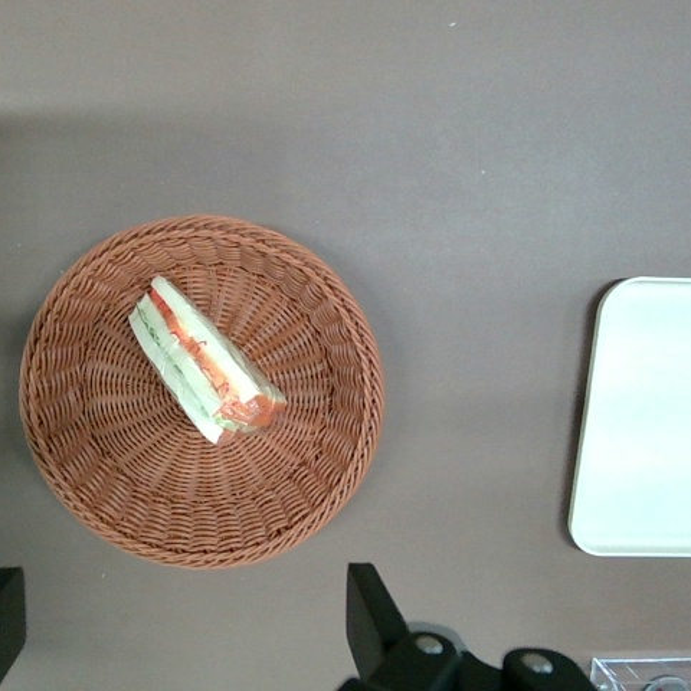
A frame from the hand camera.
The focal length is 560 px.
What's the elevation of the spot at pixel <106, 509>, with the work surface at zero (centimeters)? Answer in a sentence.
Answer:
It's 4.2 centimetres up.
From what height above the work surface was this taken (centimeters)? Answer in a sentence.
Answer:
It's 49.0 centimetres up.
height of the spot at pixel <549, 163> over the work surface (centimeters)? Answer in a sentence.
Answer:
It's 0.0 centimetres up.
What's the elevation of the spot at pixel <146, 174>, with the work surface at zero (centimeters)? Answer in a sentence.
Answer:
It's 0.0 centimetres up.
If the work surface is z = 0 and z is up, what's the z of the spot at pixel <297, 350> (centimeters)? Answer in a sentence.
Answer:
It's 1.7 centimetres up.
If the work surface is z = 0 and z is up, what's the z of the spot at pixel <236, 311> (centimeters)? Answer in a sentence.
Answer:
Its height is 1.8 centimetres.
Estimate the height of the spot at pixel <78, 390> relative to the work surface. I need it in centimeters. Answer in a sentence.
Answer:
Its height is 1.6 centimetres.
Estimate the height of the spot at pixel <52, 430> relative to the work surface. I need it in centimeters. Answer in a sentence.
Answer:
Its height is 4.3 centimetres.
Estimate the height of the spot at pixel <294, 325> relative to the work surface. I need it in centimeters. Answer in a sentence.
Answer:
Its height is 1.6 centimetres.
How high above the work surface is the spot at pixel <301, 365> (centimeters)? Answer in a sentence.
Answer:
Its height is 1.6 centimetres.
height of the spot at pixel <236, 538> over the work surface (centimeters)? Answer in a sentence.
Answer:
It's 4.2 centimetres up.
